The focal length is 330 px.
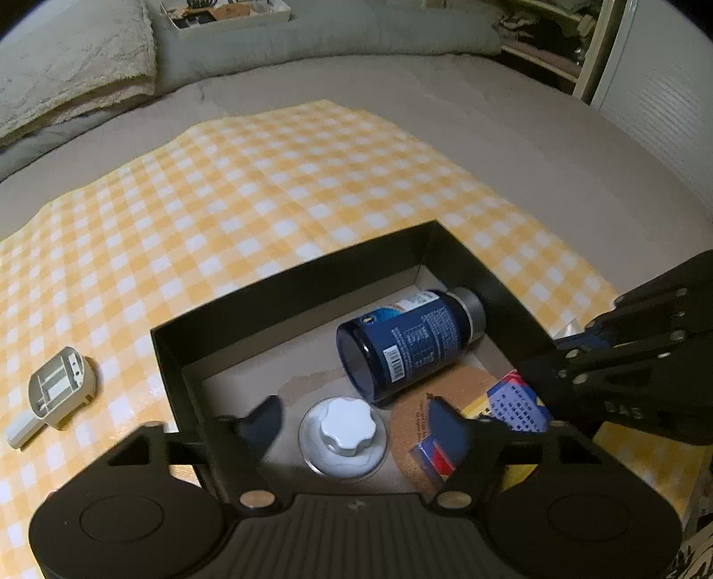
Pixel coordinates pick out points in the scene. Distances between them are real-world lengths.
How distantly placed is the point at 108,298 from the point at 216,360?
0.15 metres

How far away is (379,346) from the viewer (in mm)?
194

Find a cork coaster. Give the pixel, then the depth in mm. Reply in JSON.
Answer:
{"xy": [450, 388], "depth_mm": 232}

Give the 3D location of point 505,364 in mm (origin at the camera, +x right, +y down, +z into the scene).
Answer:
(110, 32, 230)

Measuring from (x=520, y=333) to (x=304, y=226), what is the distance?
8.90 inches

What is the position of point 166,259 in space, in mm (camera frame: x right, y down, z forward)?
(-188, -62, 285)

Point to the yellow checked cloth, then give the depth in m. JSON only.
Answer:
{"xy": [268, 178], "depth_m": 0.364}

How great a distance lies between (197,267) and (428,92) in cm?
71.5

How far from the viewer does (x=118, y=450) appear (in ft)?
0.23

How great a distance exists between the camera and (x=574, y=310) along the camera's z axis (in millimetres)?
296

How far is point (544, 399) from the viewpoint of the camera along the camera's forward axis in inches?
7.79

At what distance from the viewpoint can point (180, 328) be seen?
0.18 metres

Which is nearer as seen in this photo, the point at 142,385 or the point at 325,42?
the point at 142,385

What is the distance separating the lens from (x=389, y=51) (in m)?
0.86

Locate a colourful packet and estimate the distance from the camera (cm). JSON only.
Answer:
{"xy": [517, 405], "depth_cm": 20.4}

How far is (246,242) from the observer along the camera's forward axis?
305 mm

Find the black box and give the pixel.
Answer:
[290,276]

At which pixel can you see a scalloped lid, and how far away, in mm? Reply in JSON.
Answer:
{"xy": [342, 430], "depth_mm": 173}

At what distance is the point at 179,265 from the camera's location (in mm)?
282

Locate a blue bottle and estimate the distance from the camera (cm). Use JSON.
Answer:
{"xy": [410, 343], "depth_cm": 19.8}

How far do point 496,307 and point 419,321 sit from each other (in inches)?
2.44

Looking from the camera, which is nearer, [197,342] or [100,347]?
[197,342]

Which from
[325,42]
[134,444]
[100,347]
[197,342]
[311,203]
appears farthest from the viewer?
[325,42]
